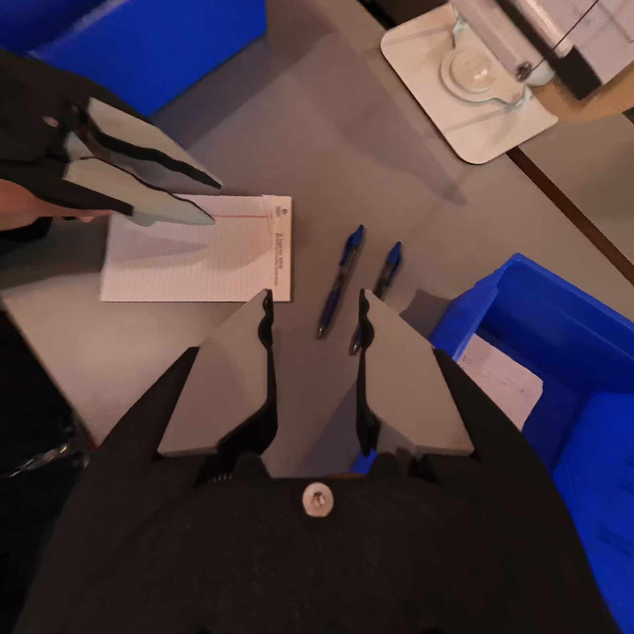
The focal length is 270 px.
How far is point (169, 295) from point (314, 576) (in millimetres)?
307

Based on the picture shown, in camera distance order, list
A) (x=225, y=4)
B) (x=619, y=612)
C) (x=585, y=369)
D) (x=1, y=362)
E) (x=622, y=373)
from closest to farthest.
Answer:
1. (x=619, y=612)
2. (x=622, y=373)
3. (x=585, y=369)
4. (x=225, y=4)
5. (x=1, y=362)

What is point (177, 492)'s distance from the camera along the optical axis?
0.177ft

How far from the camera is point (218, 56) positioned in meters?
0.334

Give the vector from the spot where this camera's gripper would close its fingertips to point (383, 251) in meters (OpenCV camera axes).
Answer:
(0.080, -0.063, 0.164)

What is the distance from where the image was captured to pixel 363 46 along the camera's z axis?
363 millimetres

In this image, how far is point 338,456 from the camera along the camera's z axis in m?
0.277

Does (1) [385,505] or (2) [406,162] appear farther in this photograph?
(2) [406,162]

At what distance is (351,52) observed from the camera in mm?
360

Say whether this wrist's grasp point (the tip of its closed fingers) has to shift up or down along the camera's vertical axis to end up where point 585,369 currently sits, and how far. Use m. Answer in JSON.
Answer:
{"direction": "down", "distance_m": 0.067}

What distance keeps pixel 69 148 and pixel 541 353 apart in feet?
1.537

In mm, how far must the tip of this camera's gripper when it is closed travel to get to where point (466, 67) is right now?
420

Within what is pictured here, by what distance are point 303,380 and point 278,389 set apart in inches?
1.13

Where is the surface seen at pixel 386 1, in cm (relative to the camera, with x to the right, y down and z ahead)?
(9.8, -44.6, 37.6)

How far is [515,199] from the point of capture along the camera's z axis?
0.336 meters

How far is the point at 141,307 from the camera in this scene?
291 millimetres

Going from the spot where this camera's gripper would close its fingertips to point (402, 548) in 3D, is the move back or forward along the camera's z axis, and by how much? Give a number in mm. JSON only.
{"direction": "back", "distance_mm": 109}

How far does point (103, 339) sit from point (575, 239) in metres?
0.564

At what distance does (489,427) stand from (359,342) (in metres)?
0.222

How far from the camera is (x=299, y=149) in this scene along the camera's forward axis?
333 millimetres

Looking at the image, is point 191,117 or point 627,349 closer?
point 627,349

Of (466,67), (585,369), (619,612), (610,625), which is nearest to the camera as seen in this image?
(610,625)

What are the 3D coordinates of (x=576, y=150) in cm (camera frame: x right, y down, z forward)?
(34.3, -22.0, 35.2)

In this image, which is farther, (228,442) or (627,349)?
(627,349)

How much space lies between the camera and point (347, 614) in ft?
0.123

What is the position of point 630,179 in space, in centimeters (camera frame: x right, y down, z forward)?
(41.0, -18.0, 34.8)

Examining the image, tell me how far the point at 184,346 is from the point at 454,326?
0.271m
